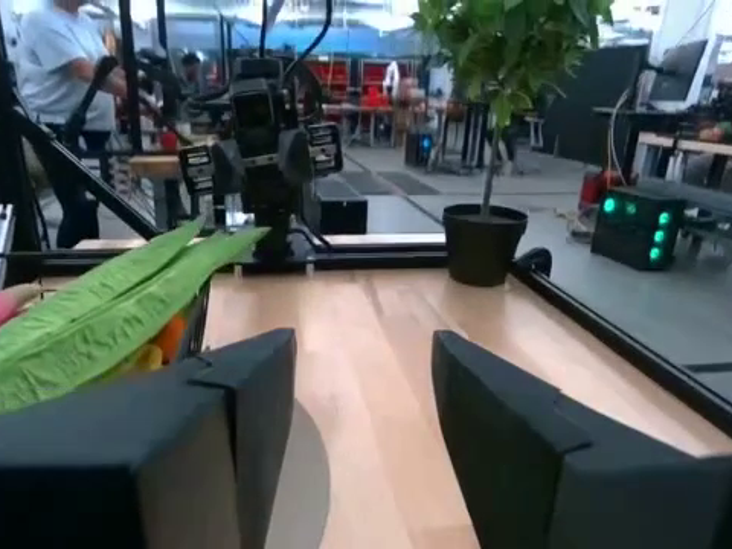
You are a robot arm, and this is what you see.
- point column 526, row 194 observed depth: 468.5 cm
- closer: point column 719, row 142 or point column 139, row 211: point column 139, row 211
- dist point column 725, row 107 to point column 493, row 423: 386.9 cm
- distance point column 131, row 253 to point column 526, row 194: 468.2 cm
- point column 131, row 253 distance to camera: 35.4 cm
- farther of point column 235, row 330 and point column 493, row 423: point column 235, row 330
